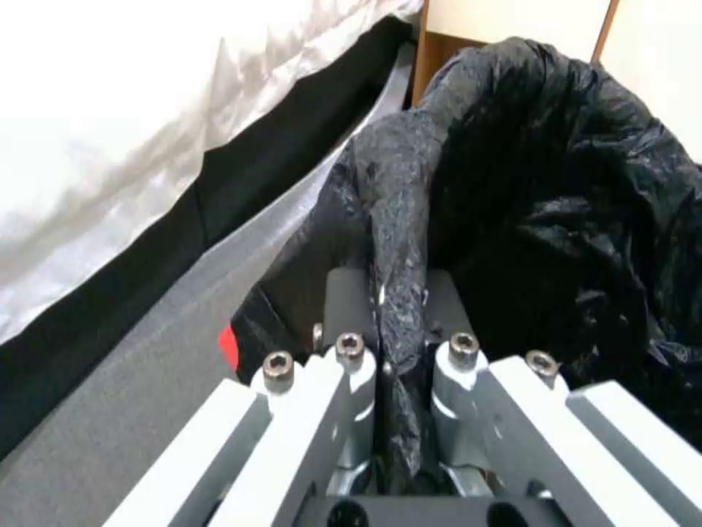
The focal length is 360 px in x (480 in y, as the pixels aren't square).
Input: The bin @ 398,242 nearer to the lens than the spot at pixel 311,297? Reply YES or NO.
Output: YES
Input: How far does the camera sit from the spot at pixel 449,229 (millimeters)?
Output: ~186 millimeters
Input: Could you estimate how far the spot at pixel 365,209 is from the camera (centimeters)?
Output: ~13.1 centimeters
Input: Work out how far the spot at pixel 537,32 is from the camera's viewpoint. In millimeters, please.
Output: ~768 millimeters
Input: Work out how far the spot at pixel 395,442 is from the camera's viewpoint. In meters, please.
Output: ~0.091 meters
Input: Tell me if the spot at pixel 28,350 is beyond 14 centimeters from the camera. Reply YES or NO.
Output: YES
